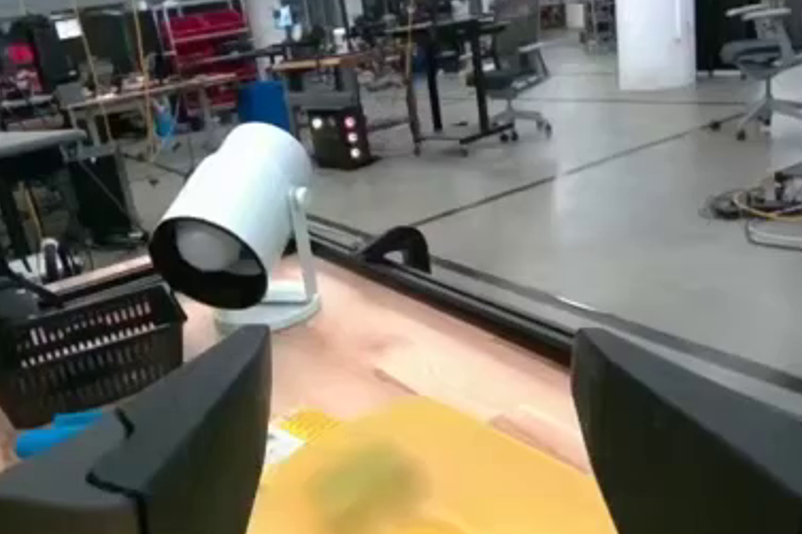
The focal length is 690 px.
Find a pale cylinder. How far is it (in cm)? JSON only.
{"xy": [235, 224], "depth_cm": 56.0}
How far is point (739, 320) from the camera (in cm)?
222.5
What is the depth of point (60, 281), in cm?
84.5
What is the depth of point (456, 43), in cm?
511.6
